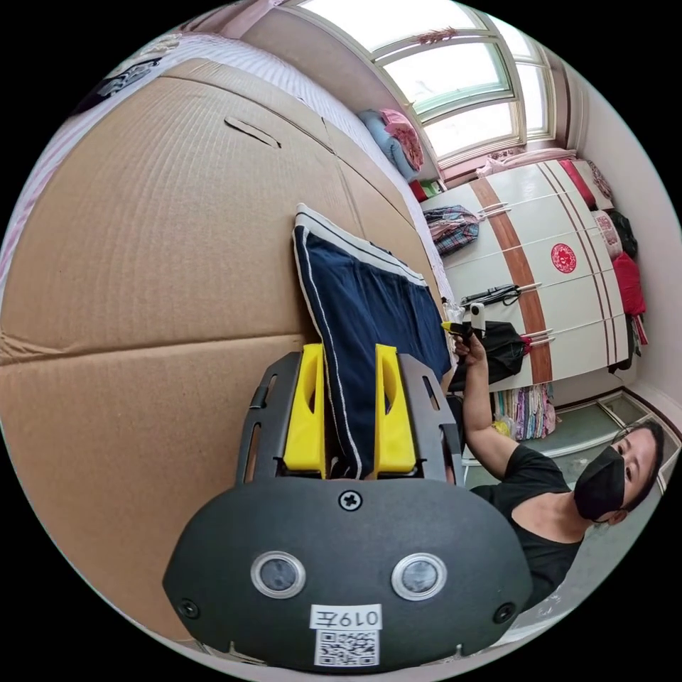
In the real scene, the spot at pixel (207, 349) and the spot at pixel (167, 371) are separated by 3.6 cm, point to point.
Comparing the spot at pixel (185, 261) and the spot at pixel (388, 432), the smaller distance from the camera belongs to the spot at pixel (388, 432).
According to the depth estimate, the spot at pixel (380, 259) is 37.5 cm from the camera.
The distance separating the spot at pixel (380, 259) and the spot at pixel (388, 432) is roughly 37.0 cm.
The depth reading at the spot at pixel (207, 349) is 13.3 cm.
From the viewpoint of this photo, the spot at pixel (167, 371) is 10.5 cm away.
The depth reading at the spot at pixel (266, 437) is 6.9 cm.
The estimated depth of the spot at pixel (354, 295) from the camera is 28.2 cm.
